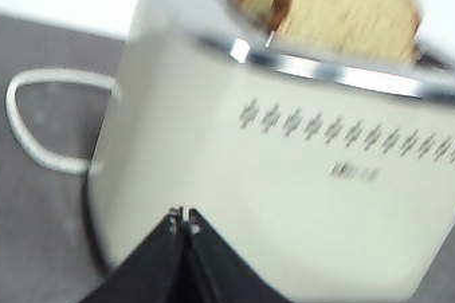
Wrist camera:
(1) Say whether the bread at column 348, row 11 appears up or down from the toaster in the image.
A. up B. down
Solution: A. up
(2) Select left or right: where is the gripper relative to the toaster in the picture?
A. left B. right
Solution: A. left
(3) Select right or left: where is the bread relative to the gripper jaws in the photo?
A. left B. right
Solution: B. right
